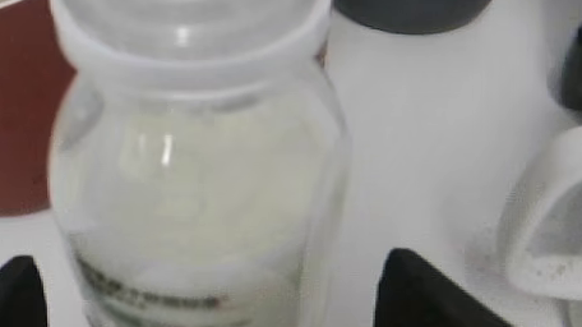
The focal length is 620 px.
Before approaching the bottle at (153, 207), the arm must first move 0.009 meters left and 0.030 meters up.
Measured from the fingertips, the white mug is 0.136 meters away.
The distance between the lens and the bottle at (153, 207) is 0.093 meters.
